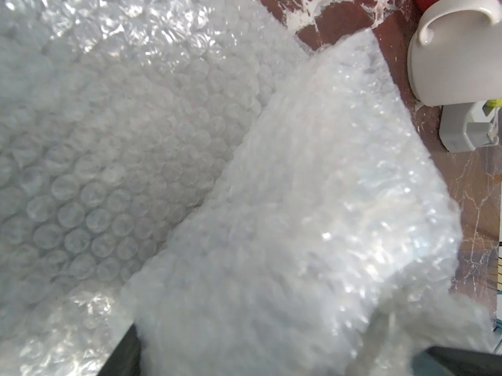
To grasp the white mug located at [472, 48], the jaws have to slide right.
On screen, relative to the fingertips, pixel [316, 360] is lower.
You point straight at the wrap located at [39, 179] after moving 69 millimetres left and 37 millimetres up.
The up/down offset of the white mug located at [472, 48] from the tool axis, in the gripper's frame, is 69 millimetres up.
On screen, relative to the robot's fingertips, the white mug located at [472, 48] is higher.
